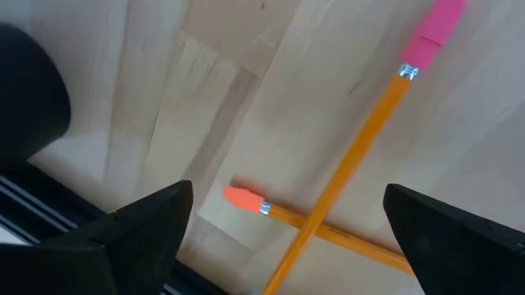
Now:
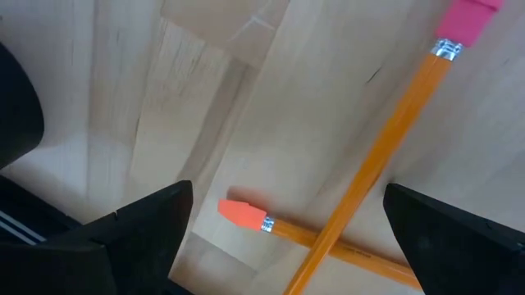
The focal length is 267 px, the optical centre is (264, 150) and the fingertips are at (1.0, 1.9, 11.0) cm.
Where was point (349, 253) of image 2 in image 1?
[332, 234]
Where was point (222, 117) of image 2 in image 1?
[230, 117]
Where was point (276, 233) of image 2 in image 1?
[272, 217]
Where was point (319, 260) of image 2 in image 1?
[306, 241]
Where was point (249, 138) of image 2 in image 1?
[252, 134]
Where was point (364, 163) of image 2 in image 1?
[345, 158]
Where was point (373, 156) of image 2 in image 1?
[352, 152]
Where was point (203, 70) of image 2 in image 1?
[216, 77]
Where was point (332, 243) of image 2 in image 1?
[317, 225]
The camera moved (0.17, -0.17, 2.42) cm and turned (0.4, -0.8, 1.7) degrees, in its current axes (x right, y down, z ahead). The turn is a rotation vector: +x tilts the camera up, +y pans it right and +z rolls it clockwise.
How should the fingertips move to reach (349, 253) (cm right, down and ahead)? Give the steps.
Match in image 1: (332, 234)
Lens distortion: small
Corrected for the turn = (332, 234) rotated by (-0.4, 0.8, -1.7) degrees = (339, 234)
Shift in y = 234 - 253 = -19 px
Pixels from centre = 234 - 150 = 84 px
Depth = (focal length · move down - pixels from centre · move ahead) / shift = (267 · (-0.17) - 84 · 2.42) / (-19) = (-45.39 - 203.28) / (-19) = -248.67 / (-19) = 13.1 cm
Right of the camera = (x - centre x) · depth / focal length = (349 - 264) · 13.1 / 267 = 4.2 cm
Down from the camera = (y - centre y) · depth / focal length = (253 - 150) · 13.1 / 267 = 5.1 cm
Offset = (right, down, depth) - fingertips = (4.2, 5.1, 13.1) - (1.0, 1.9, 11.0) = (3.2, 3.2, 2.1) cm
Between the fingers? no
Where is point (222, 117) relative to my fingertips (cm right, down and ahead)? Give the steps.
Match in image 1: (230, 117)
Lens distortion: small, but the parallax is too slight for a reliable depth
Depth by eye ≈ 12.1 cm
Right of the camera = (x - centre x) · depth / focal length = (222 - 264) · 12.1 / 267 = -1.9 cm
Down from the camera = (y - centre y) · depth / focal length = (117 - 150) · 12.1 / 267 = -1.5 cm
Offset = (right, down, depth) - fingertips = (-1.9, -1.5, 12.1) - (1.0, 1.9, 11.0) = (-2.9, -3.4, 1.1) cm
Between the fingers? no
